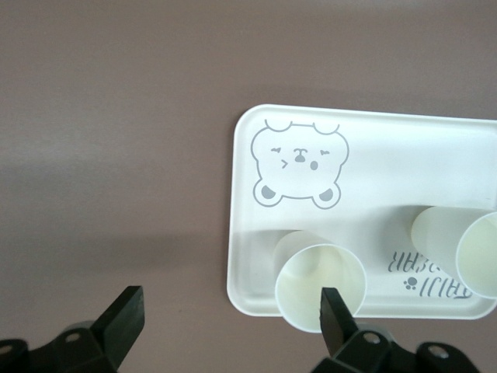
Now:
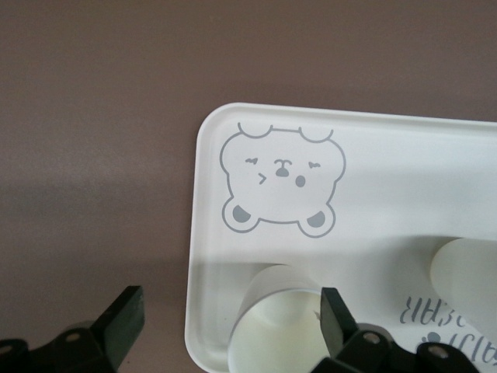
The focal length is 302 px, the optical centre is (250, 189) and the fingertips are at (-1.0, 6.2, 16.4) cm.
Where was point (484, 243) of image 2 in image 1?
[450, 210]
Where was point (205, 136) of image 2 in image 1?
[240, 131]
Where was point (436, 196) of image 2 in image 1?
[416, 175]
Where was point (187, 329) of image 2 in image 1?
[229, 282]
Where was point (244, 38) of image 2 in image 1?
[268, 49]
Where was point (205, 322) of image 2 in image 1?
[241, 277]
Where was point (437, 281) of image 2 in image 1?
[416, 239]
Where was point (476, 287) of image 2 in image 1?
[443, 240]
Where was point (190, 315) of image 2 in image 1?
[231, 272]
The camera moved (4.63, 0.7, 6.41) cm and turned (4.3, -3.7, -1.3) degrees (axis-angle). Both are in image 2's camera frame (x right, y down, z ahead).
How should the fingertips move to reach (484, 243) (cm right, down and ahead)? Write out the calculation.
Match in image 1: (450, 210)
Lens distortion: small
Corrected for the turn = (450, 210) rotated by (-4.3, 3.7, 1.3) degrees = (481, 240)
Disparity in x = 481 − 484 = -3 px, too small to triangulate
Depth by eye ≈ 21.5 cm
Right of the camera ≈ 16.9 cm
Down from the camera ≈ 3.9 cm
Offset = (right, down, depth) − fingertips = (16.9, 3.9, 21.5) − (-1.0, 6.2, 16.4) = (17.9, -2.3, 5.1) cm
Would the fingertips close on that exact spot? no
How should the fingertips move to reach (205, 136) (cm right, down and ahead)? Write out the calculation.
Match in image 1: (240, 131)
Lens distortion: small
Corrected for the turn = (240, 131) rotated by (-4.3, 3.7, 1.3) degrees = (261, 154)
Disparity in x = 261 − 205 = 56 px
Pixels from centre = 261 − 250 = 11 px
Depth = (focal length × move right − pixels from centre × move ahead) ÷ disparity = (302 × 4.63 − 11 × 6.41) ÷ 56 = (1398.26 − 70.51) ÷ 56 = 1327.75 ÷ 56 = 23.7 cm
Right of the camera = (x − centre x) × depth ÷ focal length = (205 − 250) × 23.7 ÷ 302 = -3.5 cm
Down from the camera = (y − centre y) × depth ÷ focal length = (136 − 189) × 23.7 ÷ 302 = -4.2 cm
Offset = (right, down, depth) − fingertips = (-3.5, -4.2, 23.7) − (-1.0, 6.2, 16.4) = (-2.5, -10.4, 7.3) cm
Would the fingertips close on that exact spot? no
